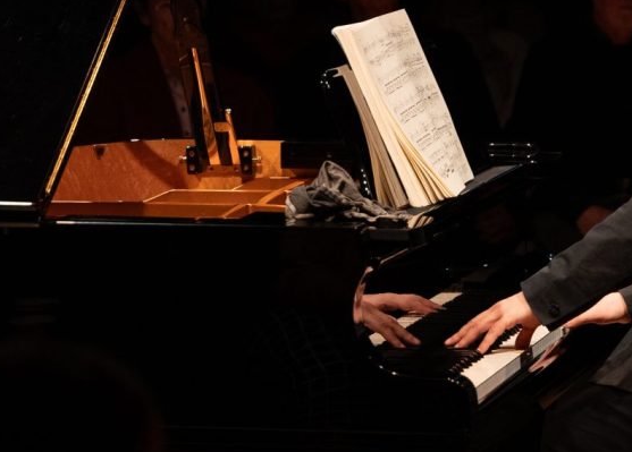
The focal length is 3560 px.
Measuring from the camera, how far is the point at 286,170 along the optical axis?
22.3 ft

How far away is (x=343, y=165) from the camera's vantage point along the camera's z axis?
6718 mm

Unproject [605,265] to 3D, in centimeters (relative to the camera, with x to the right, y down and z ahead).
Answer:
(42, 6, 514)

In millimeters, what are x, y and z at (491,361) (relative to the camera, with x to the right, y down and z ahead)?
(257, 199, 5201)

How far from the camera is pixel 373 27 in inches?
216

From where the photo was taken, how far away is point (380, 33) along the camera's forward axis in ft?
18.1

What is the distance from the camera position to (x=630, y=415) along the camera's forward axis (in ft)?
17.3

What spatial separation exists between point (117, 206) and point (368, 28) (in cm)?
66

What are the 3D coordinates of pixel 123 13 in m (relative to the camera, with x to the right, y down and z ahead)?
(-0.28, -0.31, 5.17)

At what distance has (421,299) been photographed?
5599 millimetres

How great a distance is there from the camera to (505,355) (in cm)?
533

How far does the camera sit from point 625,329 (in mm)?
6460

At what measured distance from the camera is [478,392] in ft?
16.0
